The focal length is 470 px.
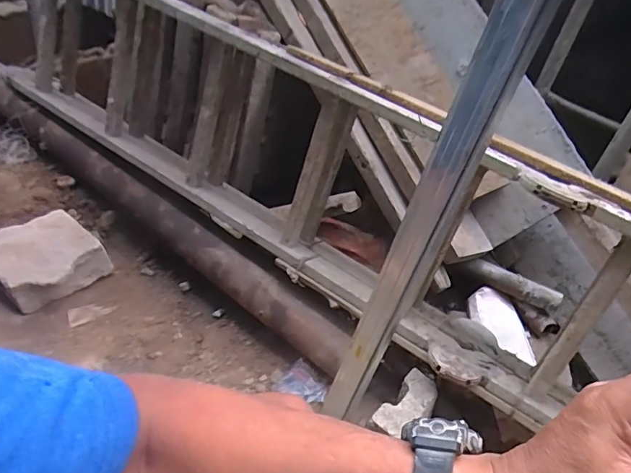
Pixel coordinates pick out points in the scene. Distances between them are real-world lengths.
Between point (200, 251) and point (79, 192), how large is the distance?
393 millimetres

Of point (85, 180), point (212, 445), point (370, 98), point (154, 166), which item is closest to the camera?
point (212, 445)

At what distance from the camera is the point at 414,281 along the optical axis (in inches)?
25.44

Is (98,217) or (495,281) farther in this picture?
(98,217)

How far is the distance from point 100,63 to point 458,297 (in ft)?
4.888

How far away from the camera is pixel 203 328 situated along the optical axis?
3.509 feet

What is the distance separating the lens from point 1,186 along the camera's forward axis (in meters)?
1.228

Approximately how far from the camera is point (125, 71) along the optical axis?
44.33 inches

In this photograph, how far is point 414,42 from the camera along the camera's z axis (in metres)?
1.123

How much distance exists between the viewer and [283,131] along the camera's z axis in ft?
4.443

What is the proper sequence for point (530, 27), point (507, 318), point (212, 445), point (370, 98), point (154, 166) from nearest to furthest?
point (212, 445), point (530, 27), point (370, 98), point (507, 318), point (154, 166)

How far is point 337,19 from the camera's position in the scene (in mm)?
1135

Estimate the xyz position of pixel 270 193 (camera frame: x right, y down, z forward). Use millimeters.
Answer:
(-134, -131, 1487)

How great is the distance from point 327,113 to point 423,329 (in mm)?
431

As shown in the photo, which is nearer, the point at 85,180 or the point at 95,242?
the point at 95,242

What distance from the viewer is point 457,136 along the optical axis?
1.709 feet

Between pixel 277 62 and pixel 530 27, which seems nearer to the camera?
pixel 530 27

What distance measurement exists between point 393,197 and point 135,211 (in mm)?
619

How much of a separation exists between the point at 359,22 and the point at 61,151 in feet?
2.619

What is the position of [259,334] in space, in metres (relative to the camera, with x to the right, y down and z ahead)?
(-0.125, 0.227, 1.083)

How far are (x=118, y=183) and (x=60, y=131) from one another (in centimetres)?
22.2

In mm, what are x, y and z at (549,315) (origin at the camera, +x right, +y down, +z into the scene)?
(519, 174, 979)

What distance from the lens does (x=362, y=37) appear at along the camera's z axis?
3.786 ft
